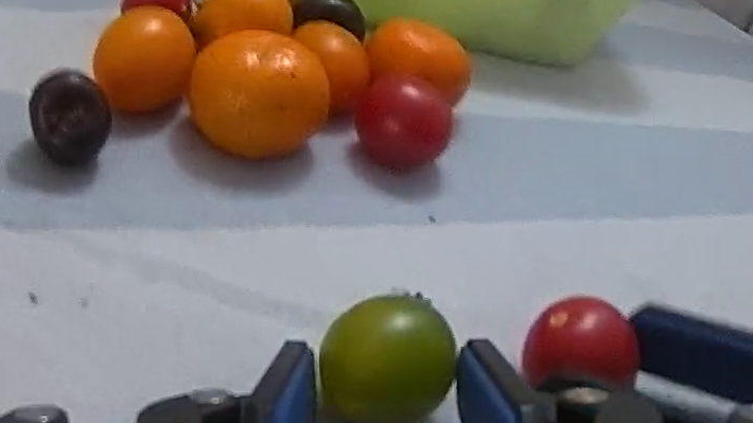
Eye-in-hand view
(1) Someone behind the camera has a finger on the small orange fruit at x=258, y=86. Should I tell them to slide it left or right to reach the dark fruit at x=69, y=110?
Solution: left
(2) Which side of the small orange fruit at x=258, y=86, left or right in the camera view, faces away from the dark fruit at x=69, y=110?
Solution: right
